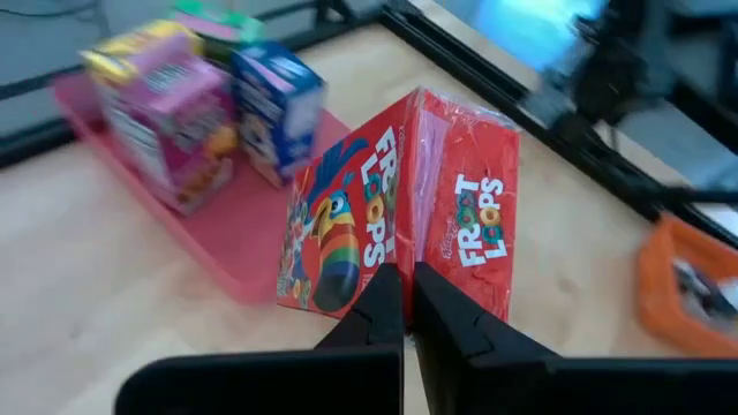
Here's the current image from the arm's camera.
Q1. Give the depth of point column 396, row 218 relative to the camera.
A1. 10.9 cm

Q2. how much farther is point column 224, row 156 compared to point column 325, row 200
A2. 18.8 cm

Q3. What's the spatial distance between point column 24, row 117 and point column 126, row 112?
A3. 17.2 cm

